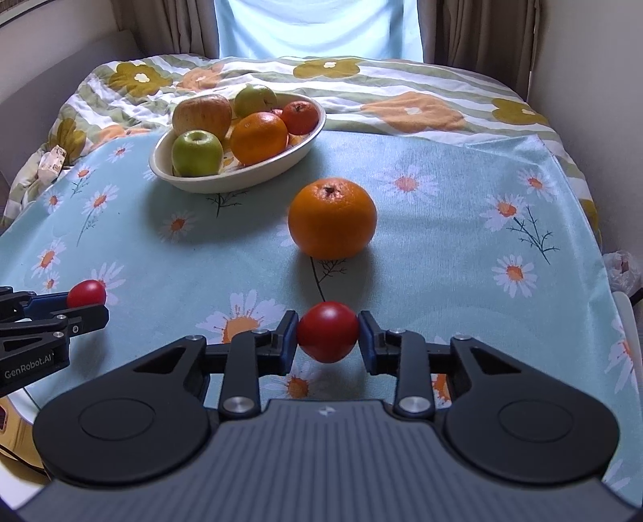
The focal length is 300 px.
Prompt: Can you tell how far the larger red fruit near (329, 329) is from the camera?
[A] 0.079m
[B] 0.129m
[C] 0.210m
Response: [B]

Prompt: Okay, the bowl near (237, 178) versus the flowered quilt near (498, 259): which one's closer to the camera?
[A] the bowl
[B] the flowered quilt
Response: [B]

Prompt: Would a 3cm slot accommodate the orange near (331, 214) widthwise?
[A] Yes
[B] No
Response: [B]

